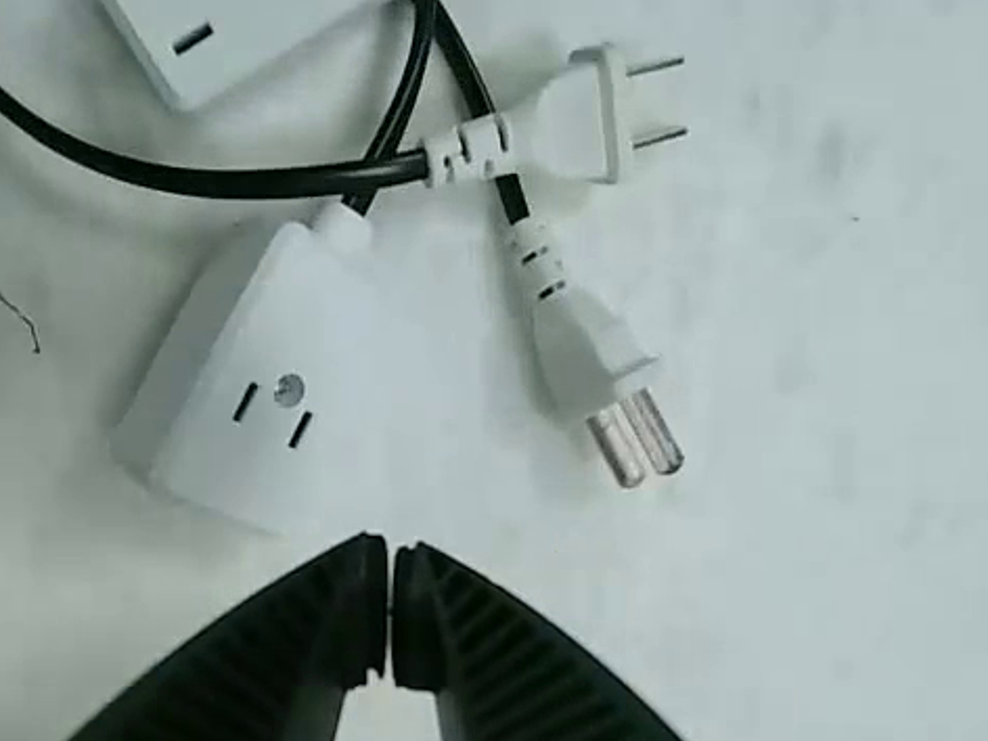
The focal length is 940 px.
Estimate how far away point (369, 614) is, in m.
0.123
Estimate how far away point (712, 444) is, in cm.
18.7
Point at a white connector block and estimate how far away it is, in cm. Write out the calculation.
Position in the image: (250, 425)
Edge pixels: (216, 510), (368, 226)
Apparent size = sqrt((368 - 216)^2 + (510 - 226)^2) = 322 px
True size ≈ 5.4 cm
Distance = focal length * true size / apparent size = 940 * 5.4 / 322 = 15.8 cm
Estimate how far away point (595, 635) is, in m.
0.187
